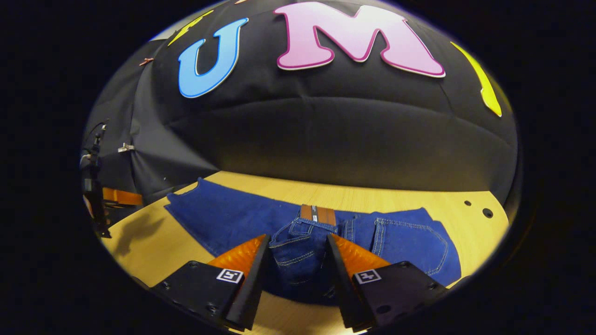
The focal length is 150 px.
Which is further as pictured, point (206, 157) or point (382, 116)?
point (206, 157)

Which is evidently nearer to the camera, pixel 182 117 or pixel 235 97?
pixel 235 97

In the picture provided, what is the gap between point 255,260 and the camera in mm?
86

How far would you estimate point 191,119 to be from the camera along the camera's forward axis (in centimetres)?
43.9

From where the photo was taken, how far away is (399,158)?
0.941ft

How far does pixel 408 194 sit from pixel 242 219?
0.41 m

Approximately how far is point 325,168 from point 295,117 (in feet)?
0.55

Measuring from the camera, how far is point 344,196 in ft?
1.16

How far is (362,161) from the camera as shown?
333 millimetres

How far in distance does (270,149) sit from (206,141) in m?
0.30

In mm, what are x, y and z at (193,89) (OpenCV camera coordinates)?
(-358, -314, 334)

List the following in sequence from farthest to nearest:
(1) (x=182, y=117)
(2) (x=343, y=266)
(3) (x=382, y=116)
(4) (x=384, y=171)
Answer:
(1) (x=182, y=117)
(4) (x=384, y=171)
(3) (x=382, y=116)
(2) (x=343, y=266)

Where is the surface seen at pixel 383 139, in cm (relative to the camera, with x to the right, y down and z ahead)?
(18.2, -7.8, 27.8)

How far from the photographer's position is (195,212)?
1.027 ft

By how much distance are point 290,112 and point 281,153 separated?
0.447 feet

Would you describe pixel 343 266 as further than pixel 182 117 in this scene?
No

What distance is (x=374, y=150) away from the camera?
30.3 centimetres

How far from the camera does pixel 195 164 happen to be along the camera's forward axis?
59.7cm

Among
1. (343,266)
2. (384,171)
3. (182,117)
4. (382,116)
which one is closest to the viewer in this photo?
(343,266)

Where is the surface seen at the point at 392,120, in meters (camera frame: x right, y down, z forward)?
(0.190, -0.118, 0.245)

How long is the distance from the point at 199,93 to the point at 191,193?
37.5cm

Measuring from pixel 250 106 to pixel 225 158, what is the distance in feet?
0.90

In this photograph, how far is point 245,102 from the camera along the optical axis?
13.11 inches
